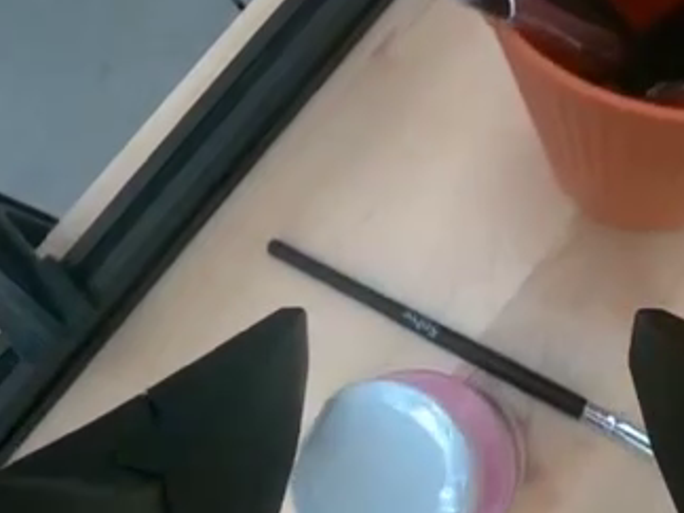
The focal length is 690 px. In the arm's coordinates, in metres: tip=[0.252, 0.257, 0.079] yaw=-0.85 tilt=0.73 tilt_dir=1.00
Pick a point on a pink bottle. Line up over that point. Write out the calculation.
Pink bottle: pixel (391, 501)
Spot straight below the gripper: (537, 384)
Error right in the picture ≈ -0.012 m
Error up in the picture ≈ -0.024 m
Picture right, in the arm's axes = (cos(yaw), sin(yaw)) = (cos(-0.85), sin(-0.85)) = (0.660, -0.751)
Picture up, in the arm's axes = (-sin(yaw), cos(yaw)) = (0.751, 0.660)
Move = error right × picture right + error up × picture up = -0.012 × (0.660, -0.751) + (-0.024) × (0.751, 0.660) = (-0.026, -0.007) m
New position = tip + move = (0.252, 0.257) + (-0.026, -0.007) = (0.226, 0.250) m
Distance to move = √((-0.026)² + (-0.007)²) = 0.027 m
Lined up before moving (within 0.02 m)? 0.027 ≥ 0.02, so no
